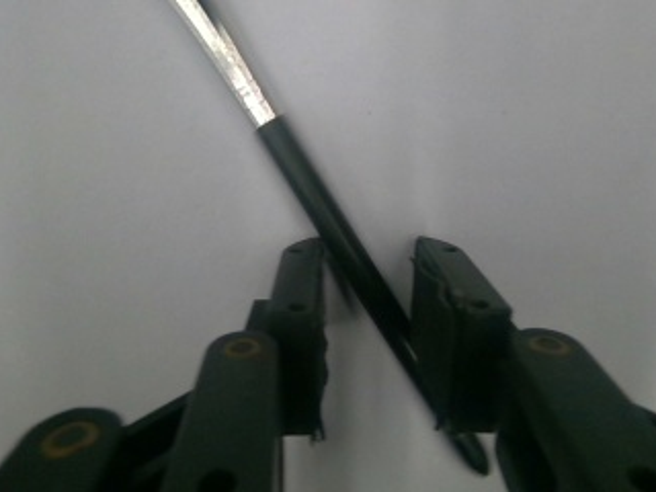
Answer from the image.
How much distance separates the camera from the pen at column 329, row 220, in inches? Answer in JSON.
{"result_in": 4.0}

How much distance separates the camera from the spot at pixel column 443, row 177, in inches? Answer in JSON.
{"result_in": 4.1}

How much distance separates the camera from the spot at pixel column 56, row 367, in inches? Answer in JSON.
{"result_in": 4.4}

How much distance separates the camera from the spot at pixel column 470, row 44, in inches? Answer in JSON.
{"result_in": 3.8}

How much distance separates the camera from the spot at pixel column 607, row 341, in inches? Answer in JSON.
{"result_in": 4.4}

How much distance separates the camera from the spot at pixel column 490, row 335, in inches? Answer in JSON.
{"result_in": 2.7}

